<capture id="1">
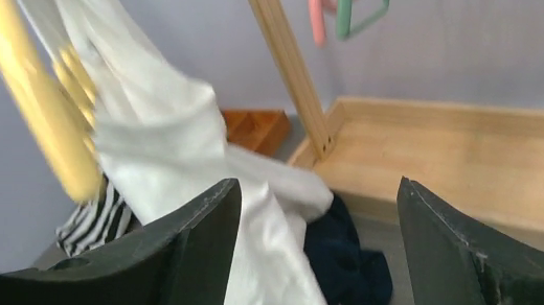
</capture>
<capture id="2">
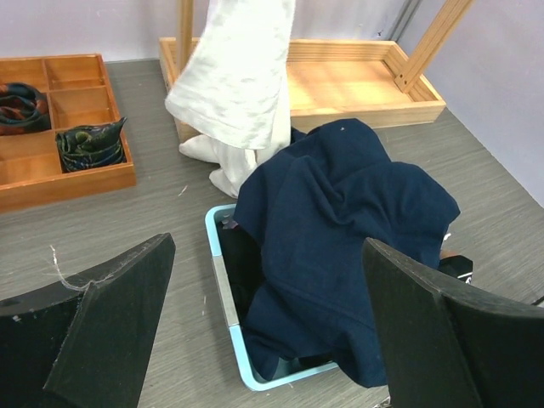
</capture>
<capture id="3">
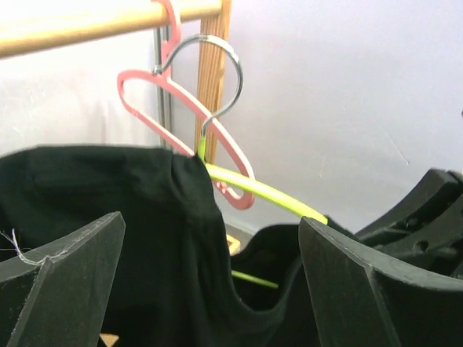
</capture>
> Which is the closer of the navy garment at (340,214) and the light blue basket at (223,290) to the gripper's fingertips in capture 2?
The navy garment
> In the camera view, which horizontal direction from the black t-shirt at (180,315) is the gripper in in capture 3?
Right
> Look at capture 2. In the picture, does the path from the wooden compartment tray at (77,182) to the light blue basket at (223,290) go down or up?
Down
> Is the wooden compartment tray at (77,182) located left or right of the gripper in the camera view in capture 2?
Left
